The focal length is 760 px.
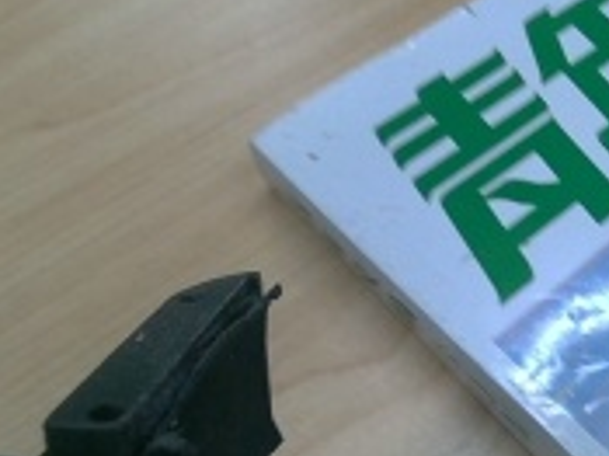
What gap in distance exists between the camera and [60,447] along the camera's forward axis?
0.065 m

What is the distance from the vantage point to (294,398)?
0.504ft

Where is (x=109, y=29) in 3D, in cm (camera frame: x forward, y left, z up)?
(22.8, 5.2, 5.5)

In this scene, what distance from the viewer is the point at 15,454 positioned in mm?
156

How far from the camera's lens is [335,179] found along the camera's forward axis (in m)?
0.163

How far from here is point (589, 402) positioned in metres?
0.127

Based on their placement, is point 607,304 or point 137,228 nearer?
point 607,304

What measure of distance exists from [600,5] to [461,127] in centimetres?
5.5

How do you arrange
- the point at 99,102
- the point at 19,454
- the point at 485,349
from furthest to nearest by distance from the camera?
the point at 99,102 → the point at 19,454 → the point at 485,349

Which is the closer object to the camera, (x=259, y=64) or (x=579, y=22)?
(x=579, y=22)

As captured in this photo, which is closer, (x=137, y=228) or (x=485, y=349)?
(x=485, y=349)

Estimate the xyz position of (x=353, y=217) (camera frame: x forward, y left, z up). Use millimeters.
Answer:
(157, -11, 2)

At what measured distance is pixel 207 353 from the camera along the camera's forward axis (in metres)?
0.078

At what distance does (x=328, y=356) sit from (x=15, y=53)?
12.9 cm

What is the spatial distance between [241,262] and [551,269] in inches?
2.74

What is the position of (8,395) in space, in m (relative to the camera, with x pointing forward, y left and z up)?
(0.164, 0.058, -0.034)

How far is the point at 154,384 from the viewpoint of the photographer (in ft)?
0.228

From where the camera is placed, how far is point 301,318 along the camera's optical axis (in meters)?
0.164

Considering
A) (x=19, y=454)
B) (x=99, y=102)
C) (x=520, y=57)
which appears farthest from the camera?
(x=99, y=102)

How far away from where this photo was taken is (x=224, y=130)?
0.200m

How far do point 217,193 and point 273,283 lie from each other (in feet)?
0.099

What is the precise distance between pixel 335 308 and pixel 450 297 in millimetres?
30

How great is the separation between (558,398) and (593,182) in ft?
0.166
